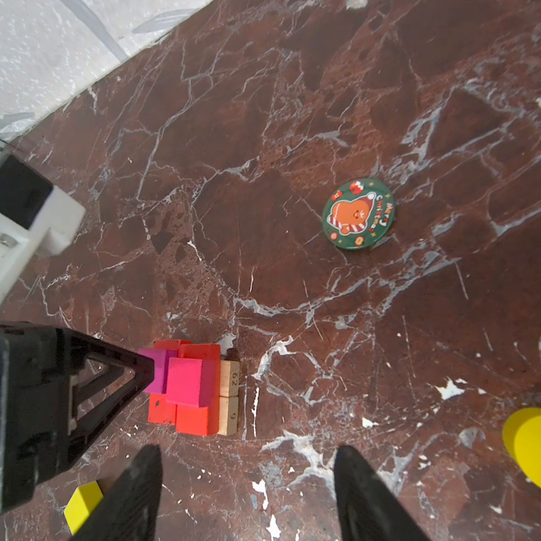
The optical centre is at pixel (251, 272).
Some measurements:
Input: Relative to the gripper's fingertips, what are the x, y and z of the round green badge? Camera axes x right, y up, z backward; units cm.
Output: [8.1, 9.5, -12.3]
